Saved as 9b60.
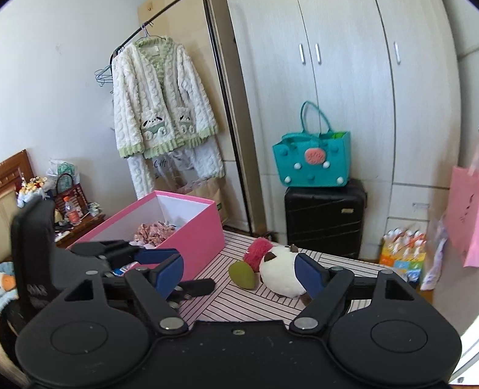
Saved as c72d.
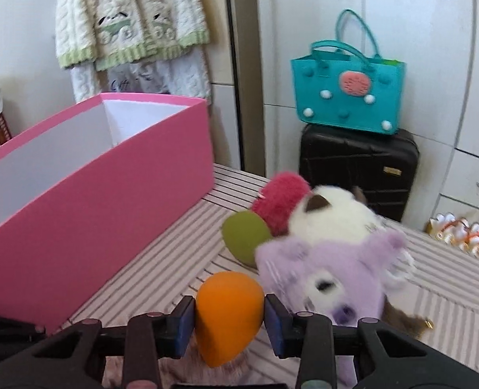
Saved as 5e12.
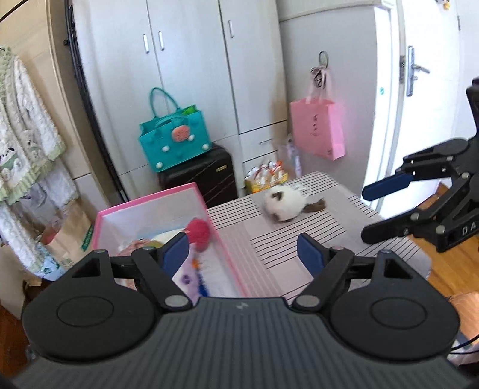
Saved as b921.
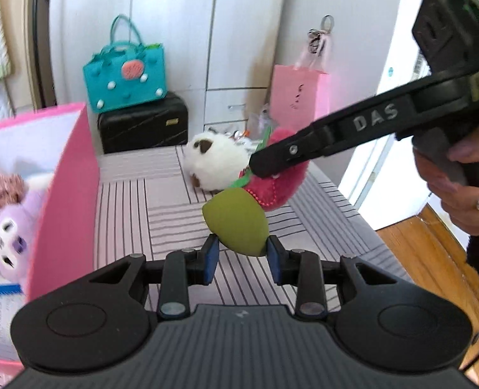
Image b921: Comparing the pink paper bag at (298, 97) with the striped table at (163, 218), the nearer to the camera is the striped table.
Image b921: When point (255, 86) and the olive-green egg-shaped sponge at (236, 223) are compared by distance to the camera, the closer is the olive-green egg-shaped sponge at (236, 223).
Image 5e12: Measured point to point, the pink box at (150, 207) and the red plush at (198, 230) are 11.3 centimetres apart.
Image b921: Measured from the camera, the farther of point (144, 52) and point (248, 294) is point (144, 52).
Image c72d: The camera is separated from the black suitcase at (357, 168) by 77.9 centimetres.
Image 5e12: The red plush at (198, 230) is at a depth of 37.5 centimetres.
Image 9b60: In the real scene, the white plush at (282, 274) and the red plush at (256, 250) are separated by 8.3 centimetres, point to point.
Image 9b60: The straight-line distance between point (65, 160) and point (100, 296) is 159.6 centimetres.
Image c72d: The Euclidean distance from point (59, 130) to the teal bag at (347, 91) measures 66.0 centimetres.
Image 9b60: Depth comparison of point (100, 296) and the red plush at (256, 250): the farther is the red plush at (256, 250).
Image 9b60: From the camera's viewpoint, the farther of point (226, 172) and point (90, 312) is point (226, 172).
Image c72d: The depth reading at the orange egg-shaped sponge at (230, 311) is 12.0 centimetres.
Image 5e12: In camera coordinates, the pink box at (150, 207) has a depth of 40.7 centimetres.
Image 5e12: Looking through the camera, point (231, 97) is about 113.2 centimetres away.
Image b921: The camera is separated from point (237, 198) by 15.1 centimetres.
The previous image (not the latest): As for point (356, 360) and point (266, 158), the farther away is point (266, 158).
